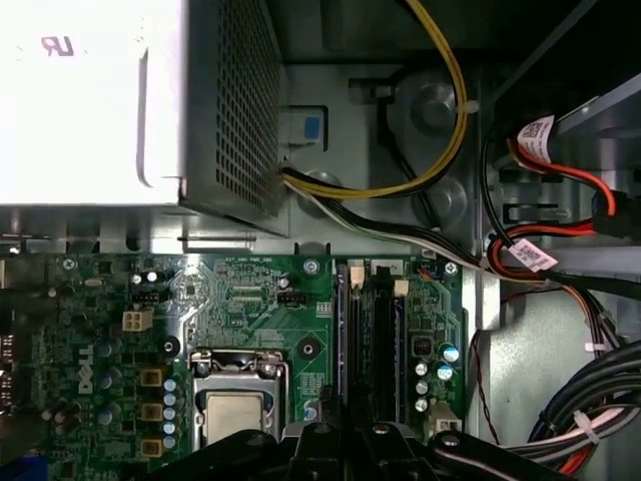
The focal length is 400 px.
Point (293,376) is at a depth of 8.2 inches.
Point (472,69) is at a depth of 8.4 inches.
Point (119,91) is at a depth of 2.8 inches.
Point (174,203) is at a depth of 2.8 inches.
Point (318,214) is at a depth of 8.7 inches.
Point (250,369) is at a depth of 8.2 inches.
